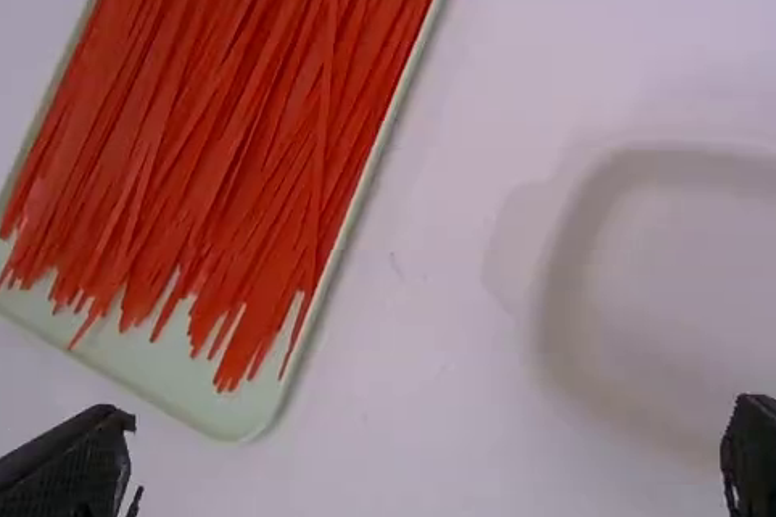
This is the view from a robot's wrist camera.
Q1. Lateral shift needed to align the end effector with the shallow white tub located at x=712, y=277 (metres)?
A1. Right by 0.134 m

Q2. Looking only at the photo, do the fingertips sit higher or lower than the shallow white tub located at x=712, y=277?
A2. Lower

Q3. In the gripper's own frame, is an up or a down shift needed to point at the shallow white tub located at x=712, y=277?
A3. Down

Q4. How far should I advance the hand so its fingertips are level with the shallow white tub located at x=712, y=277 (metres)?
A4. 0.183 m

